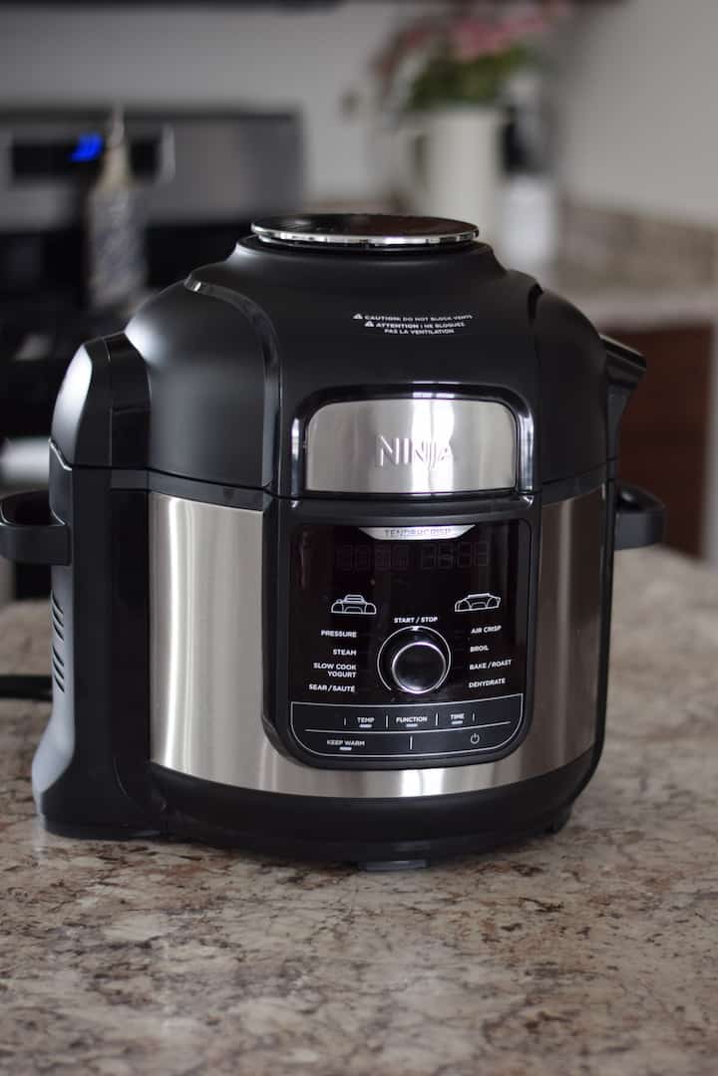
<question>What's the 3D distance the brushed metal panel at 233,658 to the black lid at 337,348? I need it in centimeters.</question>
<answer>That's roughly 17.7 centimeters.</answer>
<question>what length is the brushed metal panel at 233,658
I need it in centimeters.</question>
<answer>Probably 24.1 centimeters.</answer>
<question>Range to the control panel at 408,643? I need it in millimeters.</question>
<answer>Maybe 1241 millimeters.</answer>
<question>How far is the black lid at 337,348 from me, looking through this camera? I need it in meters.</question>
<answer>Estimated at 1.219 meters.</answer>
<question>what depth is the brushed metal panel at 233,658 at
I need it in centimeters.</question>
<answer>Estimated at 126.0 centimeters.</answer>
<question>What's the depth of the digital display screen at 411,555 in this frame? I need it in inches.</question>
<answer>That's 48.5 inches.</answer>
